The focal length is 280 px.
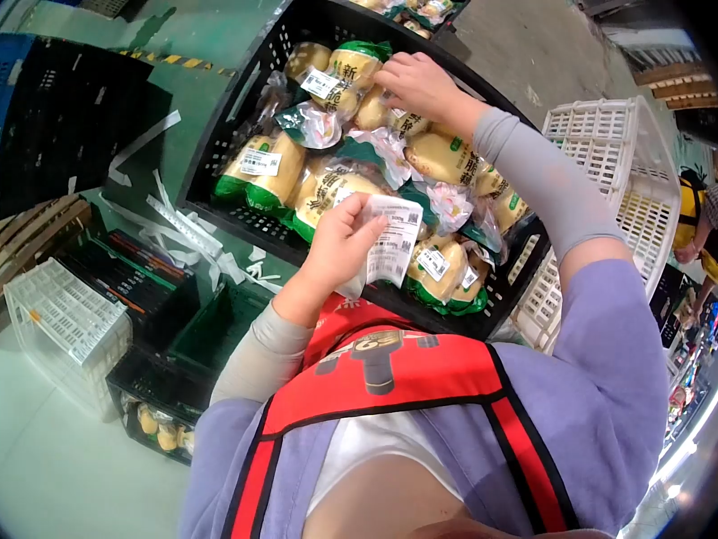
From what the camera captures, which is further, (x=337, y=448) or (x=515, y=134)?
(x=515, y=134)

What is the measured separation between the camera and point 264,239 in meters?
0.380

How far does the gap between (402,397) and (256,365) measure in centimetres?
18.1

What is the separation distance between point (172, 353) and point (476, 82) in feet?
3.419

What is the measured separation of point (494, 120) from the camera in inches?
10.66

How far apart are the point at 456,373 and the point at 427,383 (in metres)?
0.028

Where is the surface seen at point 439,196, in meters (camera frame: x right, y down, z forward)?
(0.134, -0.118, 0.430)

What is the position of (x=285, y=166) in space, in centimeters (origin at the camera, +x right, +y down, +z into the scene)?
(-11.0, -15.8, 39.2)

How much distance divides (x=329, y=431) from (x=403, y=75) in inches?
16.43

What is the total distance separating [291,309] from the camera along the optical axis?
0.300 metres

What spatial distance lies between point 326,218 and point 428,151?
0.233 m

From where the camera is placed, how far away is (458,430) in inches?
7.02

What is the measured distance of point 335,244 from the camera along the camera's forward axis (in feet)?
0.982

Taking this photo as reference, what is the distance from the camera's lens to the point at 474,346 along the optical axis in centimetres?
25.0

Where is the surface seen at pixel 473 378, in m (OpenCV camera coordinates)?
(0.100, 0.092, 0.210)

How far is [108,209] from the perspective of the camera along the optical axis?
1.019 metres

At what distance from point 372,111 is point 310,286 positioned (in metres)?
0.307

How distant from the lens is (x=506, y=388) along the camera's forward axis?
0.192 metres

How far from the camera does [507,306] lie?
0.487m
